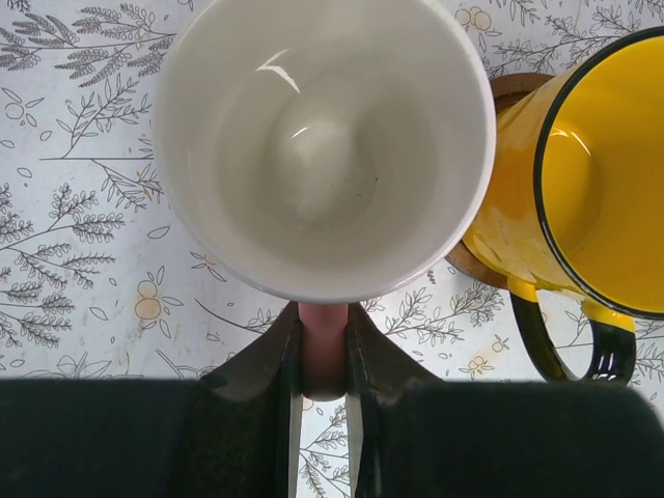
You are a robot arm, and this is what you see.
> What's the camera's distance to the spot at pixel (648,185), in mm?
Approximately 168 mm.
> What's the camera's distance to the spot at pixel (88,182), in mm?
Approximately 195 mm.
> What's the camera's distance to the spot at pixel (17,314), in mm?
Approximately 196 mm.
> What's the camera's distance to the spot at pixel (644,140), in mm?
Approximately 163 mm.
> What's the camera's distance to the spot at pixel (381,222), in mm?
Approximately 128 mm.
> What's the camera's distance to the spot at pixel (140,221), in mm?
Approximately 198 mm.
